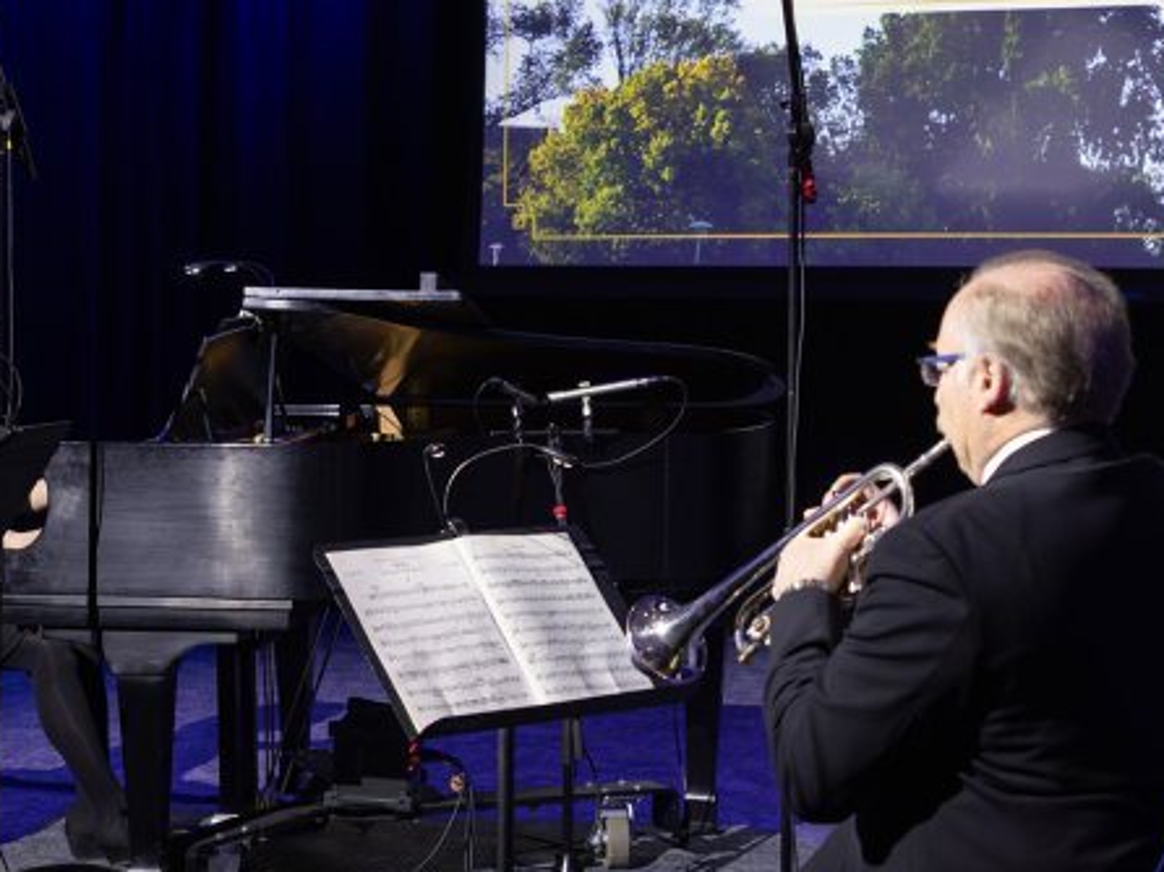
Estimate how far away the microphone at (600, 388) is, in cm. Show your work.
Edge pixels: (544, 396), (668, 382)
True size parallel to the image plane: about 25.4 cm
Size in pixels = sqrt((668 - 544)^2 + (396 - 382)^2) = 125 px
Focal length: about 2230 px
Depth = focal length * true size / size in pixels = 2230 * 25.4 / 125 = 453.1 cm
